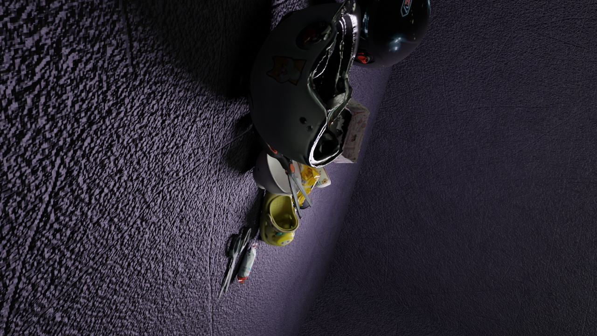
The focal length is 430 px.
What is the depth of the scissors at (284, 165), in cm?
82.9
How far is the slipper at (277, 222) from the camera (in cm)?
104.6
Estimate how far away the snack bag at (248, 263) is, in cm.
103.8
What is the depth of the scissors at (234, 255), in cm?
94.9
